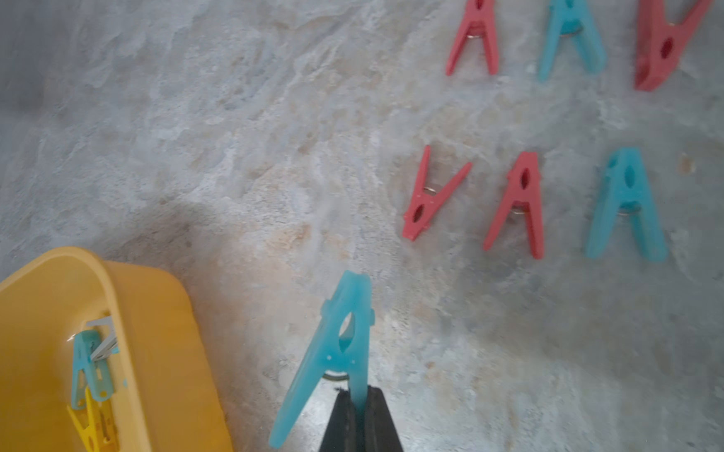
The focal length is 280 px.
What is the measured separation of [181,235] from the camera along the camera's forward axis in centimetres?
23.0

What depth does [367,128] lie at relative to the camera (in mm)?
200

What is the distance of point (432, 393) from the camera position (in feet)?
0.533

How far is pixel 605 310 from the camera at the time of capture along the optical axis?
0.485 feet

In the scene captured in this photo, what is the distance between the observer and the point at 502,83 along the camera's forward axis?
0.180 metres

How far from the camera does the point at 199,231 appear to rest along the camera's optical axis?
0.225 metres

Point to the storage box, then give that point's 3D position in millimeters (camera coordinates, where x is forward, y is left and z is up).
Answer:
[158, 322], at (170, 127, -56)

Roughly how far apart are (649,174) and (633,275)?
0.052 m

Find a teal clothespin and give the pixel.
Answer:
(351, 292)

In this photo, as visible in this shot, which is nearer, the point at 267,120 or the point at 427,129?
the point at 427,129

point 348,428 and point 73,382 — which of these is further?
point 73,382

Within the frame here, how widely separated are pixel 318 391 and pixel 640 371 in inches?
7.03

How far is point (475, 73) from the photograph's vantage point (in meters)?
0.185

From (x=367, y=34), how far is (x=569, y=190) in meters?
0.167

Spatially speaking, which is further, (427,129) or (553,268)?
(427,129)

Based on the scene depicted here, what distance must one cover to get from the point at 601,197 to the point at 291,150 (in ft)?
0.647

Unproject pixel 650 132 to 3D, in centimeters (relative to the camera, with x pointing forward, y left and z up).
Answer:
(15.5, -15.6, 4.7)

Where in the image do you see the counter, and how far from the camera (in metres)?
(230, 150), 0.230 metres

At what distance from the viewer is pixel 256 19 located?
243mm

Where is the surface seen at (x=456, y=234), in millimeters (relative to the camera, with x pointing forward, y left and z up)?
(173, -58, -6)
